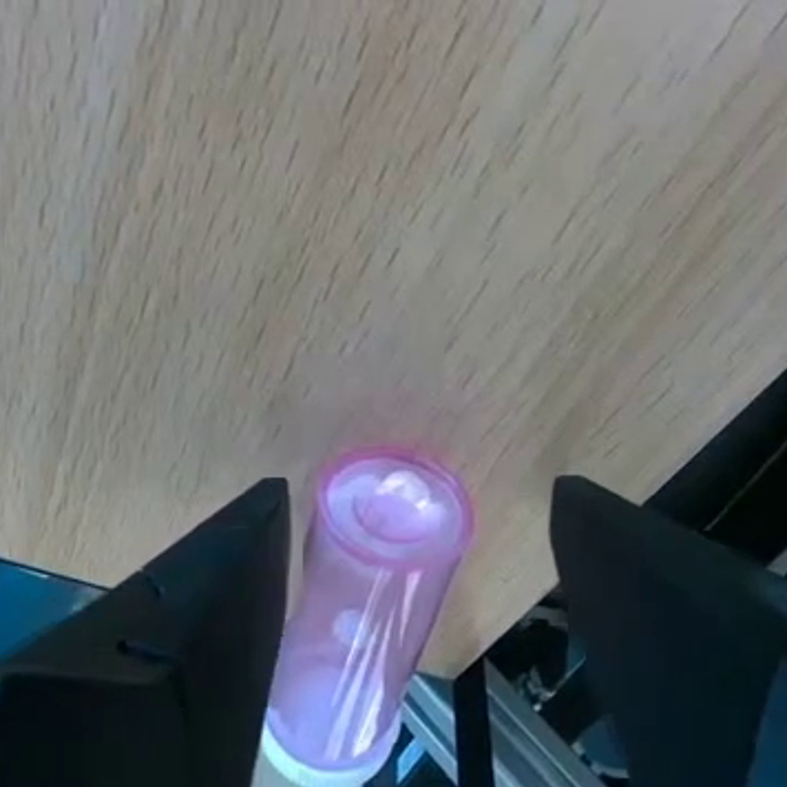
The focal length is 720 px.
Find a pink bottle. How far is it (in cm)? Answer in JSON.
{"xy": [390, 531], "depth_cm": 10.7}
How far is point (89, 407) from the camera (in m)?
0.108
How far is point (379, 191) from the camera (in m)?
0.085
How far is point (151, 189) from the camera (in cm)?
8.6
